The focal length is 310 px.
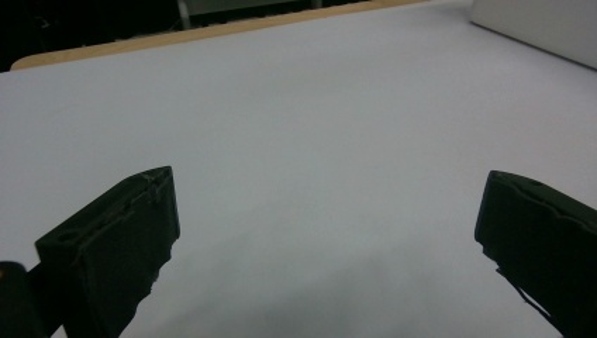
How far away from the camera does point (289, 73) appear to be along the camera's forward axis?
0.318 meters

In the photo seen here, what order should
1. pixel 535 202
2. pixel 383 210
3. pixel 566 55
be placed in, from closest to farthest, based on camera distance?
pixel 535 202 < pixel 383 210 < pixel 566 55

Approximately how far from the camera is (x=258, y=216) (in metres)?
0.186

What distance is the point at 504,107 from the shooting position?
0.905 feet

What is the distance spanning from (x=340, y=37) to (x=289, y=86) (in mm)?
141

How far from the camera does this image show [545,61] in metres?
0.343

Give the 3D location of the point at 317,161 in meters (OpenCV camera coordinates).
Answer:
(0.014, -0.006, 0.222)

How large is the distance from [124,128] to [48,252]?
0.220 m

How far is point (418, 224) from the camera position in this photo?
0.600ft

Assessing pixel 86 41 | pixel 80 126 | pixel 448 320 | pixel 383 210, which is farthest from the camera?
pixel 86 41

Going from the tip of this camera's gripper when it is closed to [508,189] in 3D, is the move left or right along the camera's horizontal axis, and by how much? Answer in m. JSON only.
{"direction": "right", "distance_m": 0.043}

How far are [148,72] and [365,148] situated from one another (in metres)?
0.239

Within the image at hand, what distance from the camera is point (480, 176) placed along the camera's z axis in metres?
0.212

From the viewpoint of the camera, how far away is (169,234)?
3.36 inches

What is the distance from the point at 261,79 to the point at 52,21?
5.645ft

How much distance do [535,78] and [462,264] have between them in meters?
0.262

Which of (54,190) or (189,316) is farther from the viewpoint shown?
(54,190)

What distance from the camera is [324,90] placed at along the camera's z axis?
0.294 metres

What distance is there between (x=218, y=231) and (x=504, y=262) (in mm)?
141

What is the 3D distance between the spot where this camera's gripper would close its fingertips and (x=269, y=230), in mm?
76

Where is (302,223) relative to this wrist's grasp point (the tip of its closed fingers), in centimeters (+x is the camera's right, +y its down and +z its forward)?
(-0.8, 2.5, 6.9)

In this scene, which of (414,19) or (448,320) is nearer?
(448,320)

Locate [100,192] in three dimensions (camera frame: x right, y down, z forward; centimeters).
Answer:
(-12.9, 1.5, 19.8)

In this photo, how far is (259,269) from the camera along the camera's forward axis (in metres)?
0.161

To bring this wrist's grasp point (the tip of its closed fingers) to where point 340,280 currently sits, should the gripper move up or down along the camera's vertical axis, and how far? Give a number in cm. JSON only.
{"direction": "down", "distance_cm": 5.0}

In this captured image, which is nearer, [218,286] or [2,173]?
[218,286]

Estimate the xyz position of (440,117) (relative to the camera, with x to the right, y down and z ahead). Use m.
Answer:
(0.122, -0.045, 0.263)
